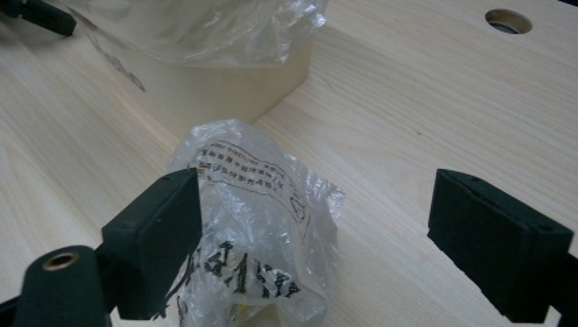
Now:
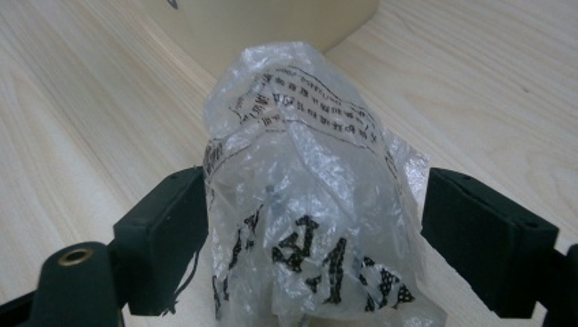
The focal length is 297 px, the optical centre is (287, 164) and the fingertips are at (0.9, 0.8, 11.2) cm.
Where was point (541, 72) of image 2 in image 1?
[430, 119]
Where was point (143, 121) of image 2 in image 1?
[120, 177]
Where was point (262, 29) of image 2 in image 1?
[210, 104]
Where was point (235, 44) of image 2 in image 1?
[190, 115]
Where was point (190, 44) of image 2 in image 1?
[157, 114]
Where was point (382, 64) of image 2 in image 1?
[311, 119]
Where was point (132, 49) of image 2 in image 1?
[109, 117]
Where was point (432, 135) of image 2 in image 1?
[349, 173]
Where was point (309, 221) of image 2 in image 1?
[227, 244]
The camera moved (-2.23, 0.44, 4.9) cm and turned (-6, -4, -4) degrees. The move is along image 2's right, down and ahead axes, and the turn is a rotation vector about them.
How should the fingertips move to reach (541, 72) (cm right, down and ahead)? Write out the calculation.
In image 1: (430, 119)
Lens distortion: small
Corrected for the turn = (430, 119) rotated by (6, 4, 4) degrees = (464, 96)
Disparity in x = 464 - 541 = -77 px
Pixels from centre = 464 - 287 = 177 px
Depth = (focal length * move right - pixels from centre * move ahead) / disparity = (297 * (-2.23) - 177 * 4.9) / (-77) = (-662.31 - 867.3) / (-77) = -1529.61 / (-77) = 19.9 cm
Right of the camera: about 17.2 cm
Down from the camera: about -6.2 cm
From the fingertips = (right, down, depth) - fingertips = (17.2, -6.2, 19.9) - (0.9, 0.8, 11.2) = (16.3, -7.0, 8.7) cm
Would closing now pinch that exact spot? no
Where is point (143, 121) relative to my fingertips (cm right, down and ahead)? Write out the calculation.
In image 1: (120, 177)
Lens distortion: small, but the point shifts too little to triangulate reliably
Depth by eye: about 18.0 cm
Right of the camera = (x - centre x) * depth / focal length = (143 - 287) * 18.0 / 297 = -8.7 cm
Down from the camera = (y - centre y) * depth / focal length = (121 - 164) * 18.0 / 297 = -2.6 cm
From the fingertips = (right, down, depth) - fingertips = (-8.7, -2.6, 18.0) - (0.9, 0.8, 11.2) = (-9.6, -3.4, 6.8) cm
Would closing now pinch that exact spot? no
